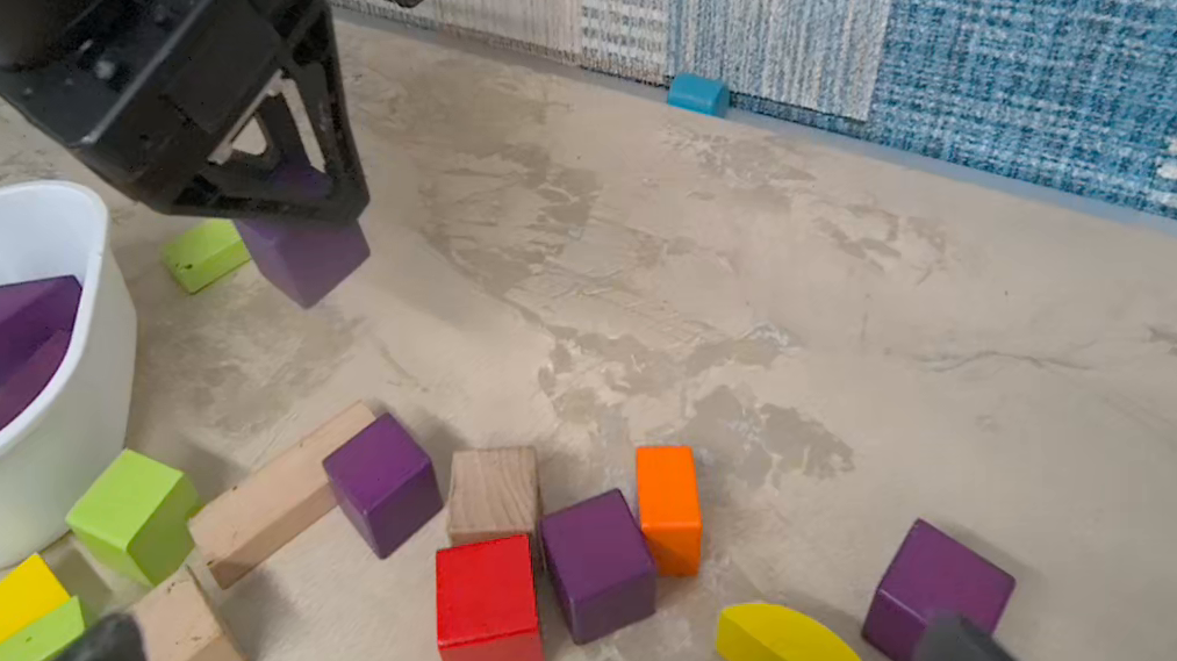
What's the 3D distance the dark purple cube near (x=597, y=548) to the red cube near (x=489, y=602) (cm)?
3.7 cm
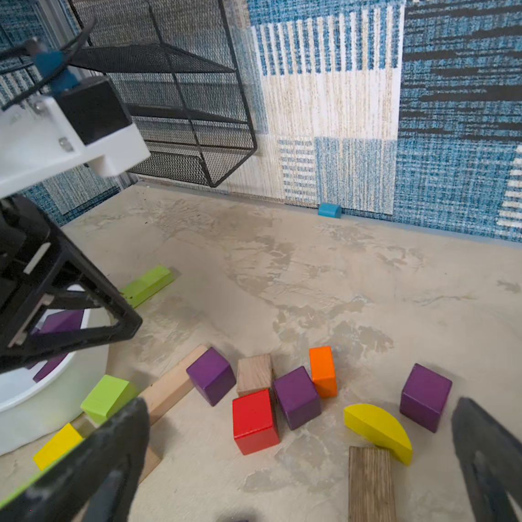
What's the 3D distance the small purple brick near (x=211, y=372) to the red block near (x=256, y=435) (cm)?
6.9 cm
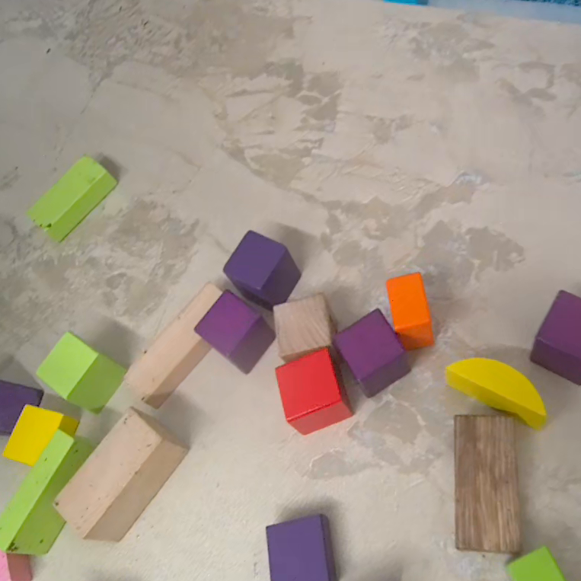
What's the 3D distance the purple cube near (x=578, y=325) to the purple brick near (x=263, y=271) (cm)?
17.4 cm
